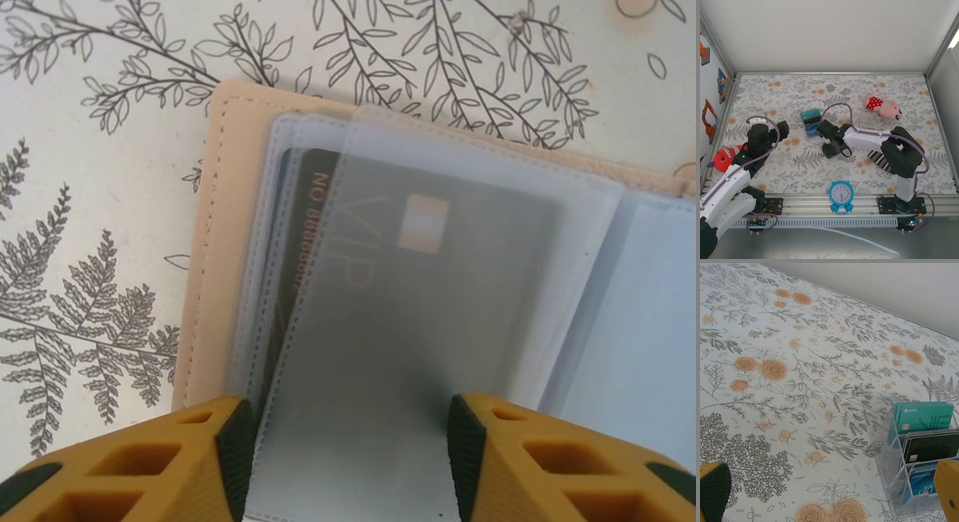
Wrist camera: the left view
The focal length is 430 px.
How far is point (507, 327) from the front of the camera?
0.309 feet

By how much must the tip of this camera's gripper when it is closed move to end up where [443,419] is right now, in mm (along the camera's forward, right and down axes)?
(2, 21, 1)

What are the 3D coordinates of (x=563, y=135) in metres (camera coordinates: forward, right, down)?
(0.093, 0.047, -0.027)

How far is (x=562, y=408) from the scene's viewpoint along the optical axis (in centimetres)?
9.9

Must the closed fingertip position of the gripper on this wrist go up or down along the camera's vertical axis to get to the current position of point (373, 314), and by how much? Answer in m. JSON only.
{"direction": "up", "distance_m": 0.023}

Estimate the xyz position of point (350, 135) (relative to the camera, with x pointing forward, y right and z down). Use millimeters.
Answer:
(82, 0, -24)

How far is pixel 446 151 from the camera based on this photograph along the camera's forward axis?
8.4cm

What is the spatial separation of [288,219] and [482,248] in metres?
0.041

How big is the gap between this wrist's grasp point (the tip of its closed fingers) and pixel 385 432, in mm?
9

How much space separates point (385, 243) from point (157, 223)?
0.170ft

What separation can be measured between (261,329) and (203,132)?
4.5cm

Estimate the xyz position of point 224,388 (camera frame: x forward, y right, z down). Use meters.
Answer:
(0.099, -0.029, 0.030)

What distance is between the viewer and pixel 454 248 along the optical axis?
0.295 feet

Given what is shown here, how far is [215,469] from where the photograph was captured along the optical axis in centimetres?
7.0

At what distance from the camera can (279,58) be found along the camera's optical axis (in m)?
0.090

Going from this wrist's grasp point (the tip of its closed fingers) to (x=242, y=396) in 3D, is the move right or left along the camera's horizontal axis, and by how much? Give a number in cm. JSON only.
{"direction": "left", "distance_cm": 2.5}

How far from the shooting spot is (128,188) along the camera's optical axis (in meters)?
0.095

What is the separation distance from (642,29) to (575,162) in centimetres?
3.0

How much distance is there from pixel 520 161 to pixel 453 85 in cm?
2.2

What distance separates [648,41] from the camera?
0.089 metres

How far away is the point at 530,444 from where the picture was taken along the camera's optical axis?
0.231 feet

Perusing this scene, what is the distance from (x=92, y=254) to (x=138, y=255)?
0.011 meters
